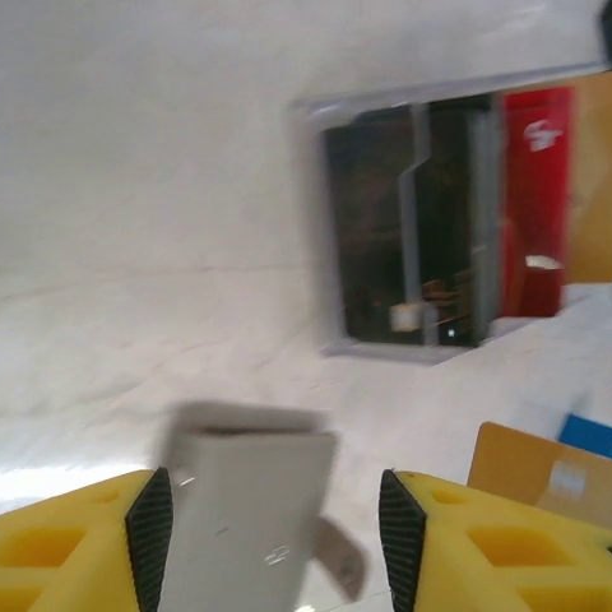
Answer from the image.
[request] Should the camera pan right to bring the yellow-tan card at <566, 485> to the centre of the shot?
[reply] yes
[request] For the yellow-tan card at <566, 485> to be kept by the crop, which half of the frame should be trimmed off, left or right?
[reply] left
